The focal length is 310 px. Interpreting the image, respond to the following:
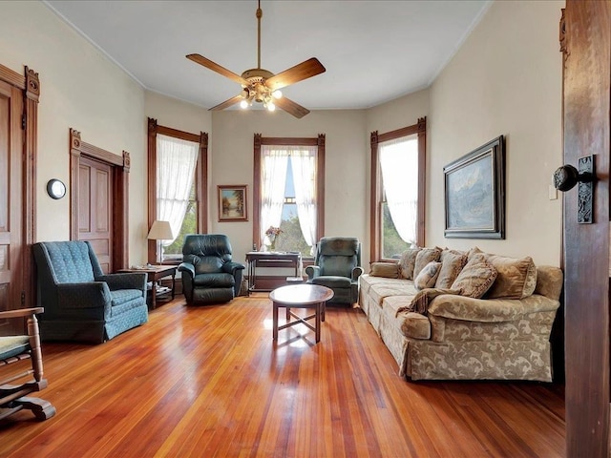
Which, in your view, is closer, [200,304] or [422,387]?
[422,387]

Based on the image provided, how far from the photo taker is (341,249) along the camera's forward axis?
199 inches

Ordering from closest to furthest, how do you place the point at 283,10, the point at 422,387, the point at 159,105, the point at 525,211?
the point at 422,387, the point at 525,211, the point at 283,10, the point at 159,105

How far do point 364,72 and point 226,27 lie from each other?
2.02 meters

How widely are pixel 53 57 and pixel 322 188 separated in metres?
4.05

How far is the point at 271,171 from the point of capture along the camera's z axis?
5844mm

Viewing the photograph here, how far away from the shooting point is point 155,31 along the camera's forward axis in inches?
143

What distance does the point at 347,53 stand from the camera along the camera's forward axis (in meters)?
4.04

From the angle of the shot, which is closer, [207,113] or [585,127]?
[585,127]

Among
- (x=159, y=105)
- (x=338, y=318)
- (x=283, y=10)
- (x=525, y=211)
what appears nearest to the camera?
(x=525, y=211)

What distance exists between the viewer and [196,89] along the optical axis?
5.05m

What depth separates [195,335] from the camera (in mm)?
3387

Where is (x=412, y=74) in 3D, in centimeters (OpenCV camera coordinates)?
(160, -230, 458)

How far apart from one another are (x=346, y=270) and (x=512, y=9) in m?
3.67

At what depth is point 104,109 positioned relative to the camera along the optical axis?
4.16m

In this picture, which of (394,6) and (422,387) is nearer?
(422,387)

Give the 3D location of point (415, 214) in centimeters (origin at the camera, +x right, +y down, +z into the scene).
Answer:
(183, -25, 511)

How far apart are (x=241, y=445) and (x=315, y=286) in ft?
7.81

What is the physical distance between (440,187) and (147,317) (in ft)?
14.4

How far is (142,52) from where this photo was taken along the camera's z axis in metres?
4.05

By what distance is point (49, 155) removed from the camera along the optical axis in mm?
3336

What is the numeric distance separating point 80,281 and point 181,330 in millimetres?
1235

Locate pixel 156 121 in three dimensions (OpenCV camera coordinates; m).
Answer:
(-2.52, -1.81, 5.19)
